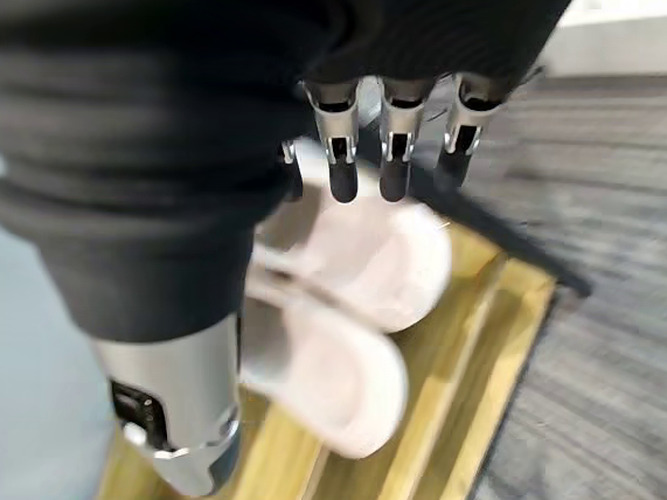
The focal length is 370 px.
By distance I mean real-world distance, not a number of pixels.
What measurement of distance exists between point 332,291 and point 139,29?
9.00 inches

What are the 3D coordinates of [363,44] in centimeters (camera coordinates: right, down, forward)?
(0.5, -3.6, 6.6)

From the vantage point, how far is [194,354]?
6.9 centimetres

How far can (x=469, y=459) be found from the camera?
0.555 meters

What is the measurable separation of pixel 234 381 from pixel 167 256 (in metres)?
0.038

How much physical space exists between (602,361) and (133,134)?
2.159 feet

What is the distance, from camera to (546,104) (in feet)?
2.207

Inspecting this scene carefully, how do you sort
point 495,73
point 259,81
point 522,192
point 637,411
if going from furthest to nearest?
point 522,192
point 637,411
point 495,73
point 259,81

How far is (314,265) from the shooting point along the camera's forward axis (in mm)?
283

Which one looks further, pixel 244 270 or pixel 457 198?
pixel 457 198

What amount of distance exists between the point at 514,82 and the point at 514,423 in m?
0.638

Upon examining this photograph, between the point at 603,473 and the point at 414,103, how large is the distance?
0.618 metres

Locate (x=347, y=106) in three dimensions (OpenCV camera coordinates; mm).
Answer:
(5, -48, 125)

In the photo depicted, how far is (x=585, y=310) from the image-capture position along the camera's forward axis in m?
0.557

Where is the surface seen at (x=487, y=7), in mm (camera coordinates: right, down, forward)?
(26, -40, 64)

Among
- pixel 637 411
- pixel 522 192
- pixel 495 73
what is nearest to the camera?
pixel 495 73

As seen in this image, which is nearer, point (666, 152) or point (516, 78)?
point (516, 78)

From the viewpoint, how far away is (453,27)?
0.066m

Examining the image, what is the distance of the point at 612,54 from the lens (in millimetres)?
576

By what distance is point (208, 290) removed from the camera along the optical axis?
65 mm

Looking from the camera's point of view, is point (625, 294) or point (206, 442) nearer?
point (206, 442)

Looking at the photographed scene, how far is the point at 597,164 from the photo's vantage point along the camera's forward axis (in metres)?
0.592

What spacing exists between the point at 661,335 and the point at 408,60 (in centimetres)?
61.4
